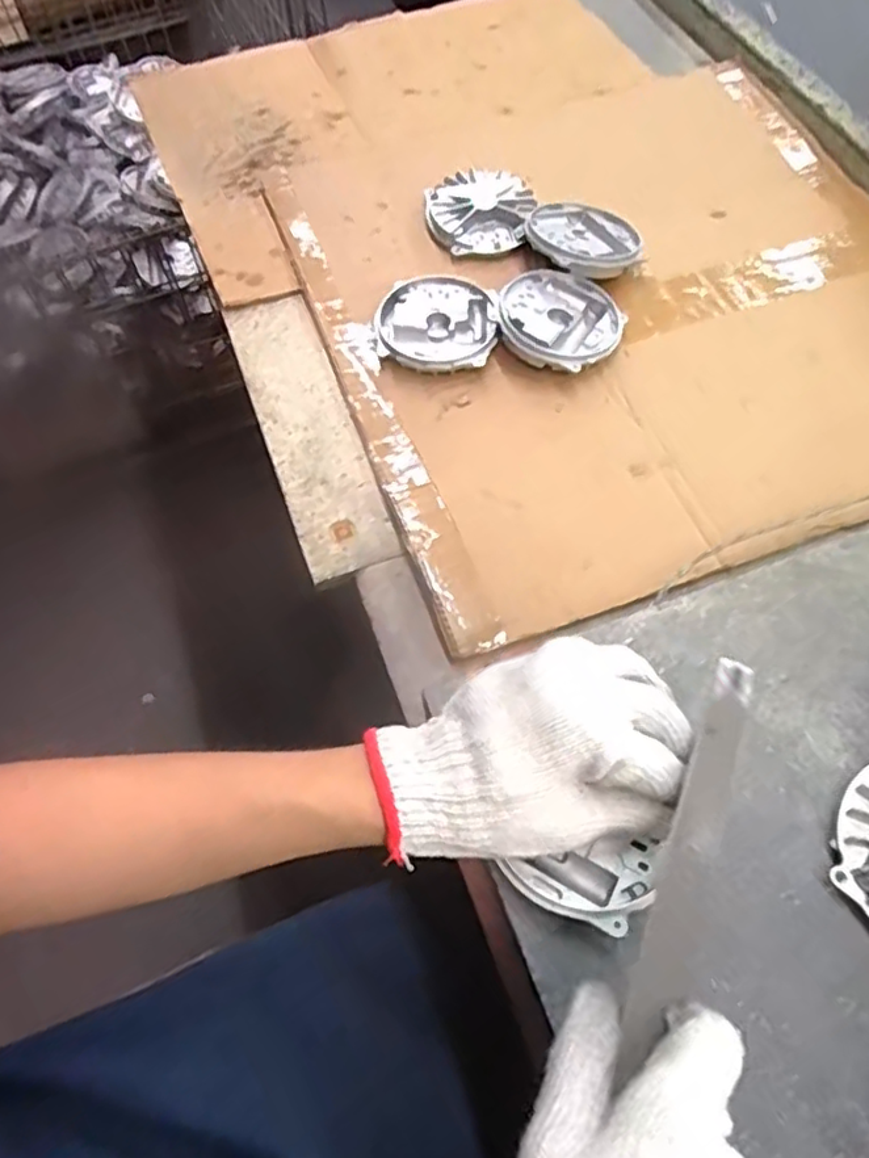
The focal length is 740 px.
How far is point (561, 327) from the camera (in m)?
0.635
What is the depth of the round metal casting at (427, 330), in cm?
65.6
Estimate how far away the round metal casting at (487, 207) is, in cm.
72.1
